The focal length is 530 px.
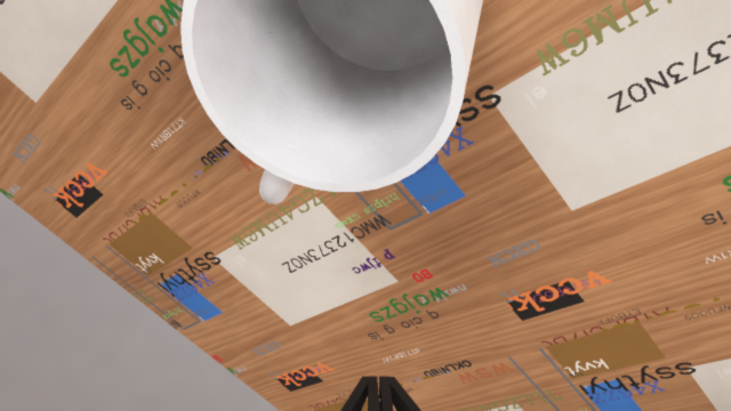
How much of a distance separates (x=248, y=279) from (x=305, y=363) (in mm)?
84

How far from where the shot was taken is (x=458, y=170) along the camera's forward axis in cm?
24.3

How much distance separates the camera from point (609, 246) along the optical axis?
249mm

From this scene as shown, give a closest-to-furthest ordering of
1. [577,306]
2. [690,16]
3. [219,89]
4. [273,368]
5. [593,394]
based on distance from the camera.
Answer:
[219,89] → [690,16] → [577,306] → [593,394] → [273,368]

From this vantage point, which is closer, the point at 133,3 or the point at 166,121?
the point at 133,3

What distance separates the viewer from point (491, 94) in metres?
0.216

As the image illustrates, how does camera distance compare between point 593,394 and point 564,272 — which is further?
point 593,394

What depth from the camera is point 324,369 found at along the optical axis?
371 millimetres

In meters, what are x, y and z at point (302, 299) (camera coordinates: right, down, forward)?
(-0.039, 0.058, 0.328)

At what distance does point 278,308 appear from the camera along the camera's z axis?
340 millimetres

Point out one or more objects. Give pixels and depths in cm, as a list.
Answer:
- mug [331, 85]: 20.0 cm

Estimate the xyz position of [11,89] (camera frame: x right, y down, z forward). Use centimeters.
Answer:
(-18.3, -6.0, 27.6)

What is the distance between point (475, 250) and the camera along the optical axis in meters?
0.270

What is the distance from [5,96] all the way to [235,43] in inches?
7.51

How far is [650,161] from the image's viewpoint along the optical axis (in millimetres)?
218

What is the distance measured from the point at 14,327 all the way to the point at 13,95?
262.0 cm

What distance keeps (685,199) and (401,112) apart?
0.134 metres

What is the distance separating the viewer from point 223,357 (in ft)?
1.290
